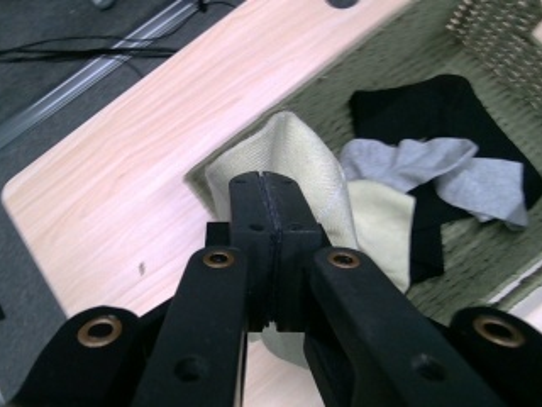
Where in the image do you see the black garment, and how far from the camera (in centimeters)? Answer in JSON.
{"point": [436, 105], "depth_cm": 46.2}

Which of the woven basket at (520, 51) or the point at (12, 241) is the shorter distance from the camera? Answer in JSON.
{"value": "woven basket at (520, 51)"}

Any light wooden table in view? Answer in JSON.
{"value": true}

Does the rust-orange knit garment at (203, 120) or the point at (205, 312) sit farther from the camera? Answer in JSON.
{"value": null}

